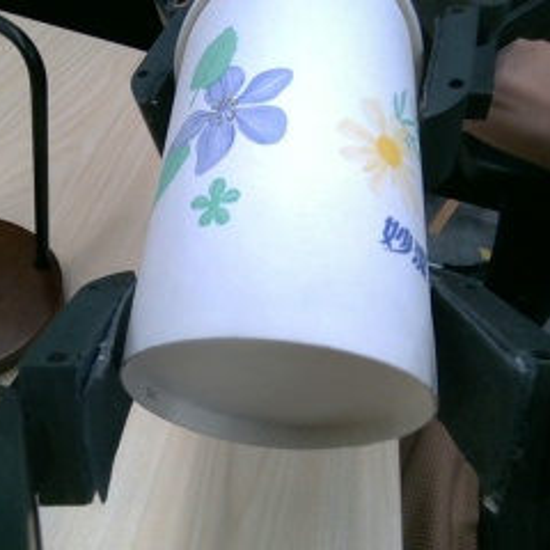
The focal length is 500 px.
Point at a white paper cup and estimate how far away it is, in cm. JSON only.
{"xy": [280, 349], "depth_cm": 6.3}
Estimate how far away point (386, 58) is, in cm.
8.6
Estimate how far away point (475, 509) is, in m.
0.29
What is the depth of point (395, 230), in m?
0.07
